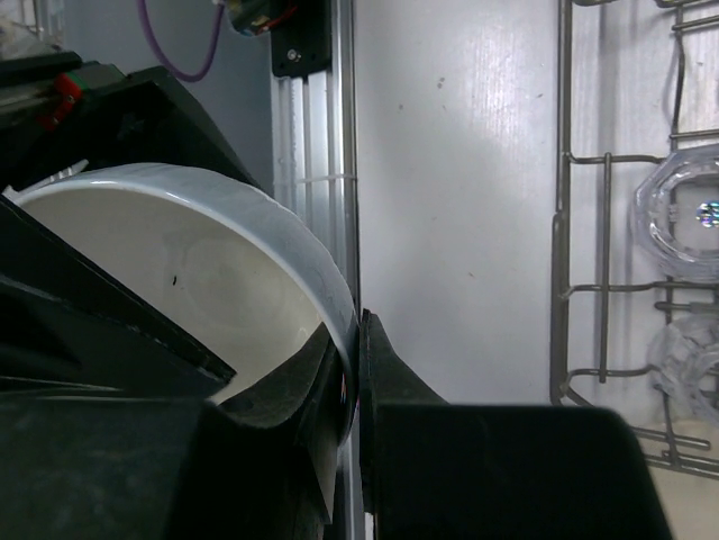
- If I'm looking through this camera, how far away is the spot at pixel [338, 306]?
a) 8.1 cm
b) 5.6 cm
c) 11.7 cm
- c)
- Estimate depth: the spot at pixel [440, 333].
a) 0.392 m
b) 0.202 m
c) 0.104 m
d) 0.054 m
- a)
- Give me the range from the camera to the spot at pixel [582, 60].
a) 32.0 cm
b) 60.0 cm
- a)
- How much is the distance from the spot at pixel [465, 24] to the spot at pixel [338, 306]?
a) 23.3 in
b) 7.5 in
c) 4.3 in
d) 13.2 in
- d)
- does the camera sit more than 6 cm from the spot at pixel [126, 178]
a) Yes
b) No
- a)
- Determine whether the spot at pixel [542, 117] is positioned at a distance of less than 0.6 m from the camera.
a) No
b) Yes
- b)
